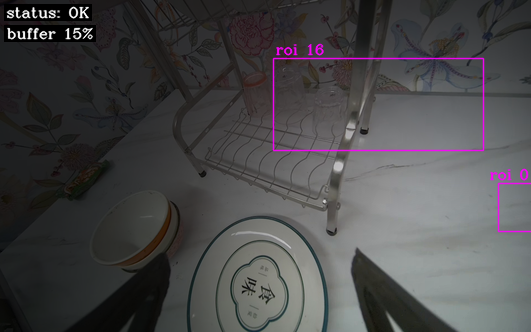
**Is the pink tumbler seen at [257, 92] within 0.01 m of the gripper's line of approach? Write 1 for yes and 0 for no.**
0

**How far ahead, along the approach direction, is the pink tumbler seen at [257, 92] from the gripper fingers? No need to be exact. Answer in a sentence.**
I'd say 0.38 m.

